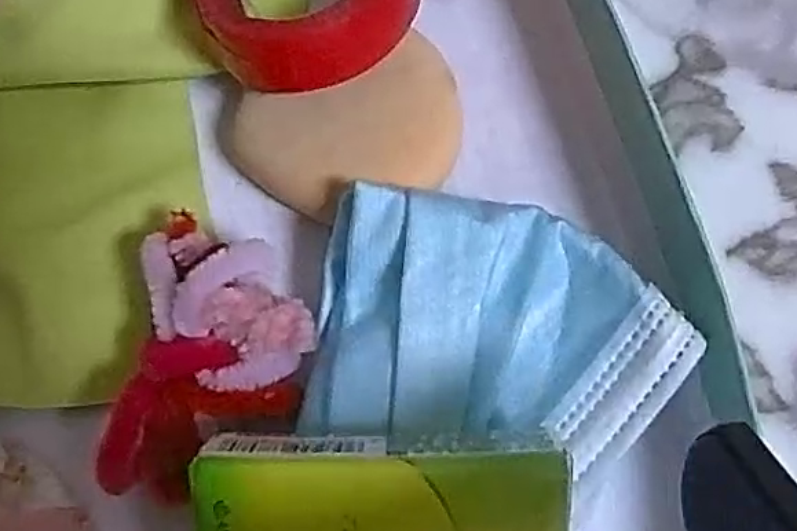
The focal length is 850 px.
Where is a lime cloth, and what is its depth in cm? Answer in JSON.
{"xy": [59, 154], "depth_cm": 19.5}
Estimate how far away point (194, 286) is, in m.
0.161
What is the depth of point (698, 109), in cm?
18.9
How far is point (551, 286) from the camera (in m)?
0.157
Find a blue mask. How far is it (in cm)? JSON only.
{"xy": [464, 315], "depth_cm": 15.4}
